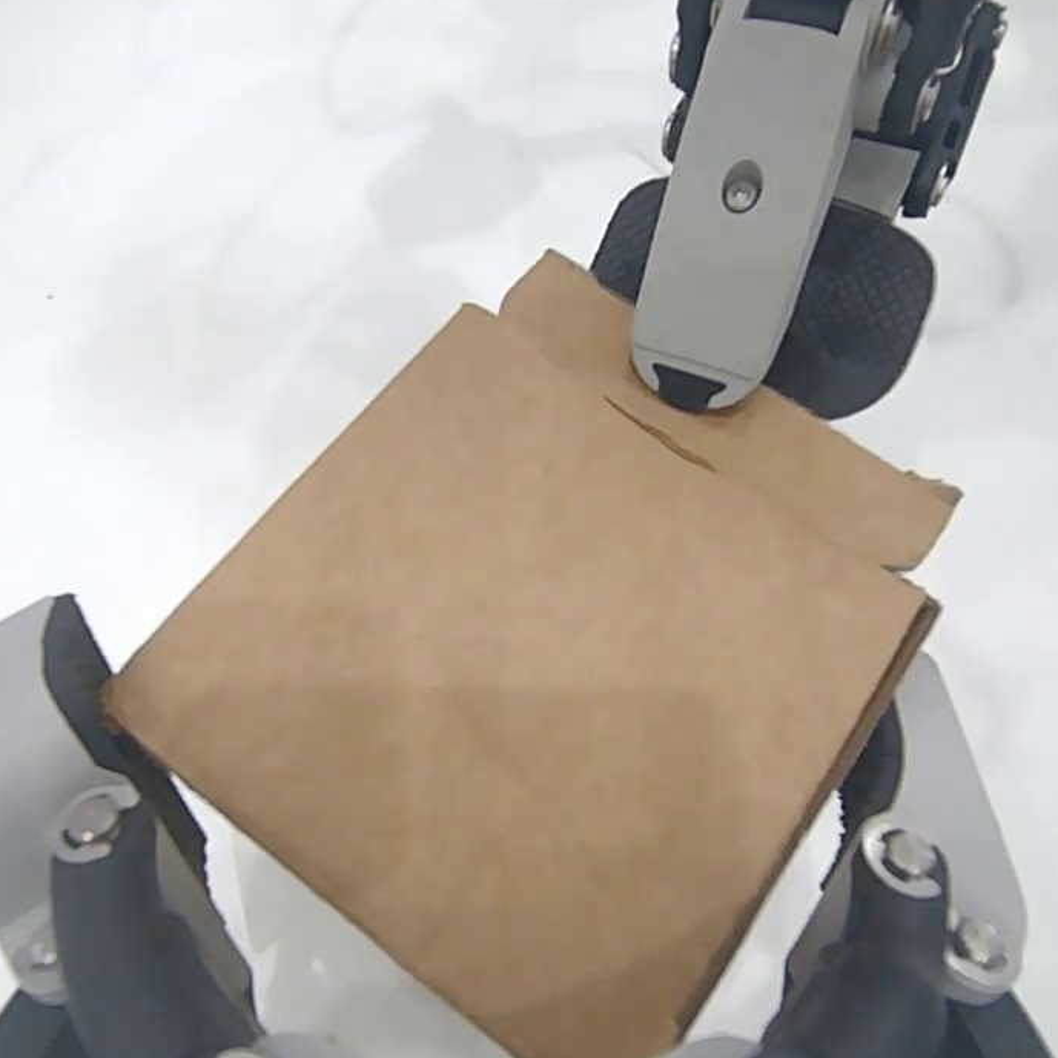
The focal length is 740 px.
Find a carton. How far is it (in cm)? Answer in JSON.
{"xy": [532, 699], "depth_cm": 9.6}
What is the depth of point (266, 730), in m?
0.09
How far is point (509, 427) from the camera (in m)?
0.11
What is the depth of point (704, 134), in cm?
9.5
